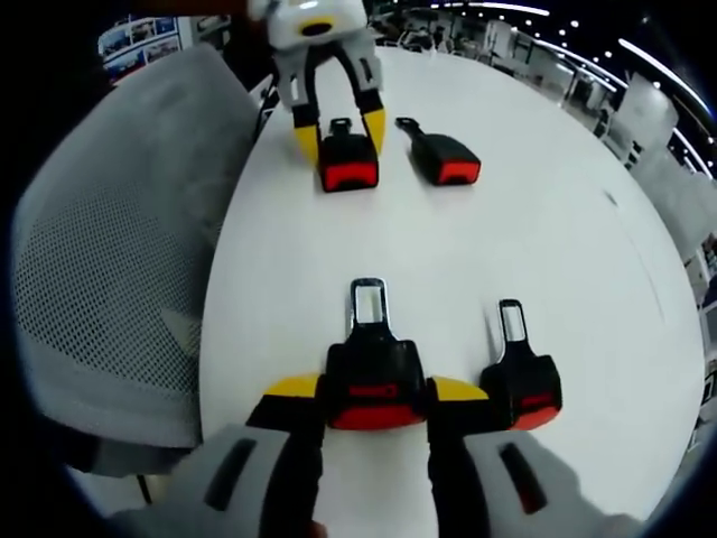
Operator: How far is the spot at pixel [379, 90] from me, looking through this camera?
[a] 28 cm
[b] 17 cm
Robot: b
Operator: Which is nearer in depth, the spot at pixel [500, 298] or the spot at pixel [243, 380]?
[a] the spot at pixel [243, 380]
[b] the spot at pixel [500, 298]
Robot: a
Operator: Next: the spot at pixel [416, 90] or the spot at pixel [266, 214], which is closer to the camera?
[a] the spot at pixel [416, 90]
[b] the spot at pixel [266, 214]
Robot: b
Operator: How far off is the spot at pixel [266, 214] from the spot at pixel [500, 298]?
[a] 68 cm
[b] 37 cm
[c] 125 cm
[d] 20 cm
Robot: d
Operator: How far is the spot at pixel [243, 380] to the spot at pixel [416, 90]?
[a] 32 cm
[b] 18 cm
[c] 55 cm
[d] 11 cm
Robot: c
